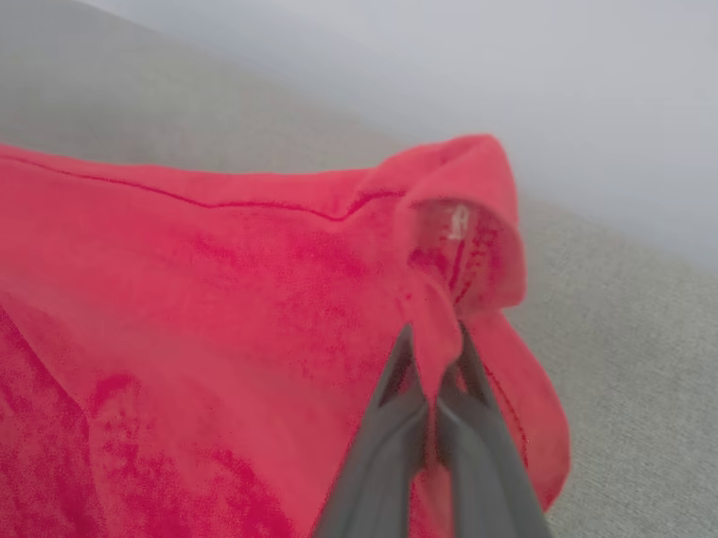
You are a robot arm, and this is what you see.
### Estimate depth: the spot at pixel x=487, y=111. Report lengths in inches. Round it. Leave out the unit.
18

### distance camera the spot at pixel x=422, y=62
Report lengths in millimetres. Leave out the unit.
445

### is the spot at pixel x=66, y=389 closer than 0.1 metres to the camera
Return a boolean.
False

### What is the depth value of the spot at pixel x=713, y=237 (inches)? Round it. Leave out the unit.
17

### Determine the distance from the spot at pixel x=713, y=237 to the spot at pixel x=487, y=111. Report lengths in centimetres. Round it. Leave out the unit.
27

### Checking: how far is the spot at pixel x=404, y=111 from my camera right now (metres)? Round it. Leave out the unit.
0.51

